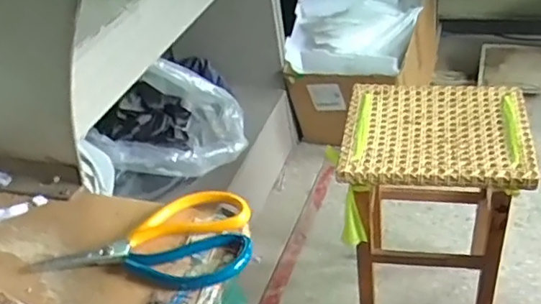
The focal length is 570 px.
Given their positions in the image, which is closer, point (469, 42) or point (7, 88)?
point (7, 88)

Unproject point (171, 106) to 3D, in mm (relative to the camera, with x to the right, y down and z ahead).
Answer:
(-217, -99, 1305)

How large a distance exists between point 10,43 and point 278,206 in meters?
1.362

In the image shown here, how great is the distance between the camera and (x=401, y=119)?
110.5cm

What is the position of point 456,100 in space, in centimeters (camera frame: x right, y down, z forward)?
(36.8, -10.1, 112.0)

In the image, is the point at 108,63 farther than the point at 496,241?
Yes

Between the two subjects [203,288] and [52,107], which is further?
[52,107]

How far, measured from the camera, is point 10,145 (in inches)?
23.05

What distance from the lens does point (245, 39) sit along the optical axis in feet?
5.613

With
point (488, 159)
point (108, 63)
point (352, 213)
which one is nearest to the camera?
point (488, 159)

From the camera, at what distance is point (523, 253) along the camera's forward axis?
1.399 m

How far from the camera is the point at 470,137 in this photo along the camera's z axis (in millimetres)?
1039

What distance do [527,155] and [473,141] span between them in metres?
0.101

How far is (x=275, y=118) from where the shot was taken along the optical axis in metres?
1.824

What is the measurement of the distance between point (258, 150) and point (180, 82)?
0.601 m

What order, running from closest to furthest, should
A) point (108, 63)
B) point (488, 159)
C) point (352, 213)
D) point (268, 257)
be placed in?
point (488, 159) → point (352, 213) → point (108, 63) → point (268, 257)

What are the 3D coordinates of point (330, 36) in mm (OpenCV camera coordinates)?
(179, -340, 1716)

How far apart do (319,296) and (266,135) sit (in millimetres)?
611

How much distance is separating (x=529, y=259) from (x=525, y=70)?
823 mm

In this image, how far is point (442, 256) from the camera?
3.746 ft

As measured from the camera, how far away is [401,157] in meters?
1.016

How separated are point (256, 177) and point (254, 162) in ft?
0.167

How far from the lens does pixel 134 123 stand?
125.9 centimetres
